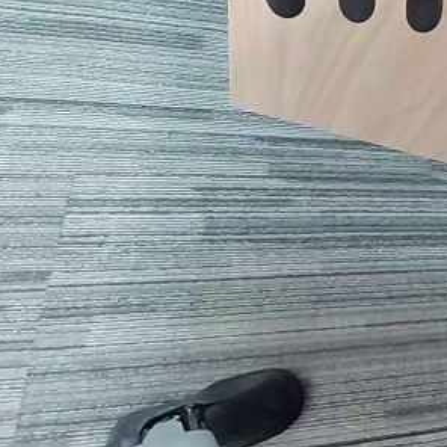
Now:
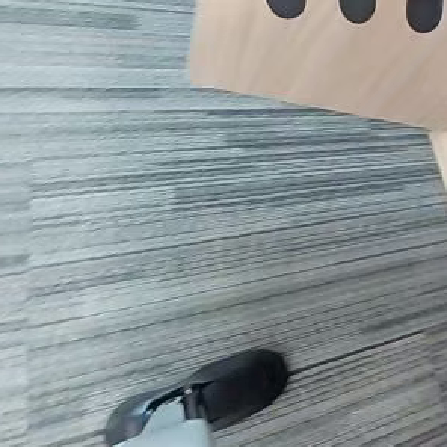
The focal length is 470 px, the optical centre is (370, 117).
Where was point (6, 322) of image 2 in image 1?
[16, 339]
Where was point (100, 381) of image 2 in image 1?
[89, 421]
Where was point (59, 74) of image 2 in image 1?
[115, 91]
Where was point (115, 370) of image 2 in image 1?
[106, 412]
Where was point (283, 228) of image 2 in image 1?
[312, 275]
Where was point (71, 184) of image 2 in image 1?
[104, 203]
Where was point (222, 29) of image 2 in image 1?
[256, 53]
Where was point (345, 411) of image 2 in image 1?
out of view
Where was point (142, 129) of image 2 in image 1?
[183, 151]
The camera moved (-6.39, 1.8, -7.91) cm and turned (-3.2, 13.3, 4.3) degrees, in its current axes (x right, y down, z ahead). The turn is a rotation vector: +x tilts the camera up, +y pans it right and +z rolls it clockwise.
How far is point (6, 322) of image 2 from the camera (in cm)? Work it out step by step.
Same point in image 1: (16, 339)
Lens distortion: small
Without the rotation = (16, 339) rotated by (3.2, -13.3, -4.3) degrees = (-157, 391)
Parallax in x = -157 - 6 = -163 px
Pixels from centre = -157 - 370 = -527 px
Depth = (focal length * move right - pixels from centre * move ahead) / parallax = (470 * (-6.39) - (-527) * (-7.91)) / (-163) = (-3003.3 - 4168.57) / (-163) = -7171.87 / (-163) = 44.0 cm
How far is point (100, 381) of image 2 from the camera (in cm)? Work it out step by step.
Same point in image 1: (89, 421)
Lens distortion: small
Without the rotation = (89, 421) rotated by (3.2, -13.3, -4.3) degrees = (-42, 463)
Parallax in x = -42 - 100 = -142 px
Pixels from centre = -42 - 370 = -412 px
Depth = (focal length * move right - pixels from centre * move ahead) / parallax = (470 * (-6.39) - (-412) * (-7.91)) / (-142) = (-3003.3 - 3258.92) / (-142) = -6262.22 / (-142) = 44.1 cm
